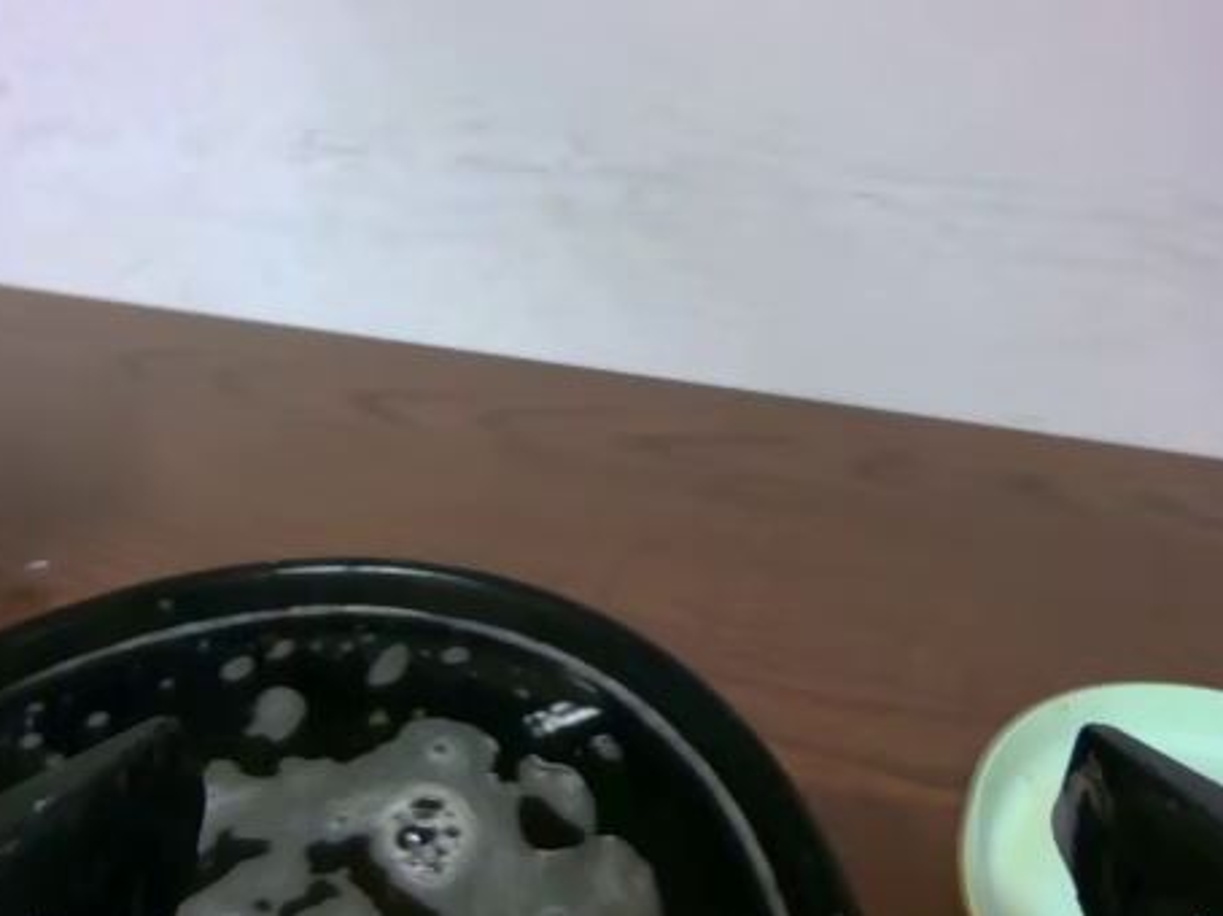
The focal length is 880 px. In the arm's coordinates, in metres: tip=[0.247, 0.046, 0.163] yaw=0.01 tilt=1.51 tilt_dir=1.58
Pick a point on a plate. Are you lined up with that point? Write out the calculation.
Plate: at (1022, 825)
Going straight down, the gripper lands: below the picture
Error right in the picture ≈ 0.130 m
Error up in the picture ≈ 0.131 m
Picture right, in the arm's axes = (cos(yaw), sin(yaw)) = (cos(0.01), sin(0.01)) = (1.000, 0.010)
Picture up, in the arm's axes = (-sin(yaw), cos(yaw)) = (-0.010, 1.000)
Move = error right · picture right + error up · picture up = 0.130 · (1.000, 0.010) + 0.131 · (-0.010, 1.000) = (0.129, 0.132) m
Target = tip + move = (0.247, 0.046) + (0.129, 0.132) = (0.376, 0.178) m
Distance to move = √(0.129² + 0.132²) = 0.185 m
Lined up (within 0.02 m)? 0.185 ≥ 0.02, so no
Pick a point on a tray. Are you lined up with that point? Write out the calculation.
Tray: at (669, 715)
Going straight down, the gripper lands: below the picture
Error right in the picture ≈ 0.017 m
Error up in the picture ≈ 0.174 m
Picture right, in the arm's axes = (cos(yaw), sin(yaw)) = (cos(0.01), sin(0.01)) = (1.000, 0.010)
Picture up, in the arm's axes = (-sin(yaw), cos(yaw)) = (-0.010, 1.000)
Move = error right · picture right + error up · picture up = 0.017 · (1.000, 0.010) + 0.174 · (-0.010, 1.000) = (0.015, 0.174) m
Target = tip + move = (0.247, 0.046) + (0.015, 0.174) = (0.262, 0.220) m
Distance to move = √(0.015² + 0.174²) = 0.175 m
Lined up (within 0.02 m)? 0.175 ≥ 0.02, so no
